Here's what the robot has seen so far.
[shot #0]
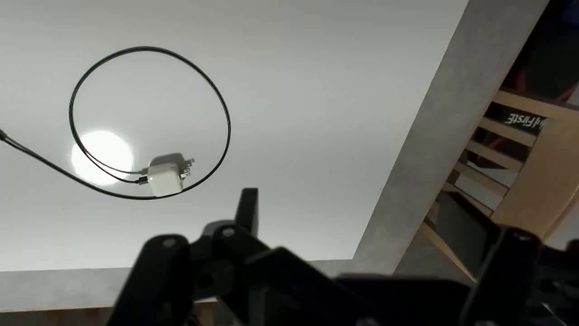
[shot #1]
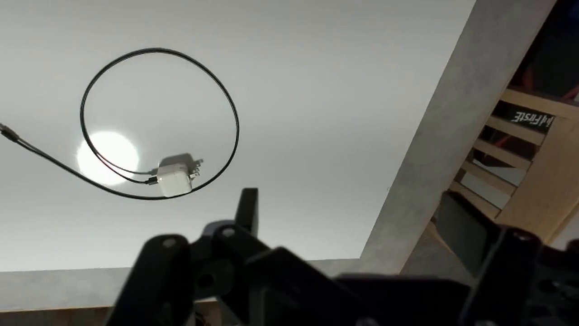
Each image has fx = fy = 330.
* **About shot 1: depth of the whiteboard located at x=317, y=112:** 54.5cm
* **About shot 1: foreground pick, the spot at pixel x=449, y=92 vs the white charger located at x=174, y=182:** The white charger located at x=174, y=182
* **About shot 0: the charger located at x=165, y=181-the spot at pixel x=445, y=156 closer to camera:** The charger located at x=165, y=181
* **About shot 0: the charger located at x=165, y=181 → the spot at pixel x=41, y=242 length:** 23.7cm
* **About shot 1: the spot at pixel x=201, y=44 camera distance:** 44.4cm
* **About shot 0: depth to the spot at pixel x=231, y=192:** 58.7cm
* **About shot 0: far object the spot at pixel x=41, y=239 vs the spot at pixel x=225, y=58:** The spot at pixel x=41, y=239
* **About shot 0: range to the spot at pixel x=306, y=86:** 51.7cm
